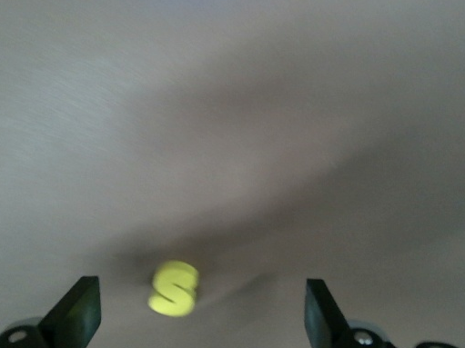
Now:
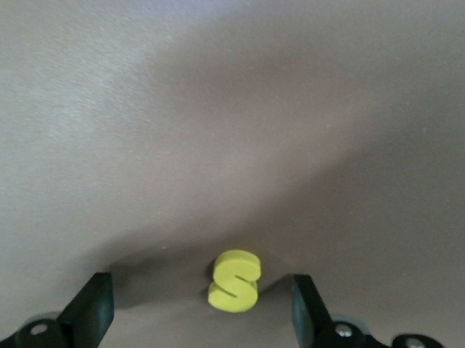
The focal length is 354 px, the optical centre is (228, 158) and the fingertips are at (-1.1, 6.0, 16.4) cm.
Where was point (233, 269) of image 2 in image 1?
[172, 278]
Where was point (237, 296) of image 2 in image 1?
[175, 302]
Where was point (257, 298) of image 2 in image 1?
[195, 304]
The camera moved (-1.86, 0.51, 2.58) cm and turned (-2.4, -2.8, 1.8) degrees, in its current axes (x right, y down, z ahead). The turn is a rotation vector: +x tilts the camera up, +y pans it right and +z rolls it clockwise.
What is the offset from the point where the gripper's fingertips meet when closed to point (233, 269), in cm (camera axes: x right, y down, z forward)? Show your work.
Same point in image 1: (172, 278)
Lens distortion: small
With the camera's turn undone = (172, 278) rotated by (2.4, 2.8, -1.8) degrees = (194, 262)
Shift in x = 194 - 233 = -39 px
Pixels from centre = 194 - 228 = -34 px
Depth = (focal length × move right - pixels from centre × move ahead) / shift = (354 × (-1.86) - (-34) × 2.58) / (-39) = (-658.44 - (-87.72)) / (-39) = -570.72 / (-39) = 14.6 cm
Right of the camera = (x - centre x) × depth / focal length = (233 - 228) × 14.6 / 354 = 0.2 cm
Down from the camera = (y - centre y) × depth / focal length = (269 - 158) × 14.6 / 354 = 4.6 cm
Offset = (right, down, depth) - fingertips = (0.2, 4.6, 14.6) - (-1.1, 6.0, 16.4) = (1.3, -1.4, -1.8) cm
Is that point where the fingertips would close? maybe
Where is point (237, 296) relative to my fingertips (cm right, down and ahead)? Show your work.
Same point in image 1: (175, 302)
Lens distortion: small
With the camera's turn undone = (175, 302) rotated by (2.4, 2.8, -1.8) degrees = (197, 286)
Shift in x = 197 - 237 = -40 px
Pixels from centre = 197 - 228 = -31 px
Depth = (focal length × move right - pixels from centre × move ahead) / shift = (354 × (-1.86) - (-31) × 2.58) / (-40) = (-658.44 - (-79.98)) / (-40) = -578.46 / (-40) = 14.5 cm
Right of the camera = (x - centre x) × depth / focal length = (237 - 228) × 14.5 / 354 = 0.4 cm
Down from the camera = (y - centre y) × depth / focal length = (296 - 158) × 14.5 / 354 = 5.7 cm
Offset = (right, down, depth) - fingertips = (0.4, 5.7, 14.5) - (-1.1, 6.0, 16.4) = (1.5, -0.3, -1.9) cm
Is that point where the fingertips would close? yes
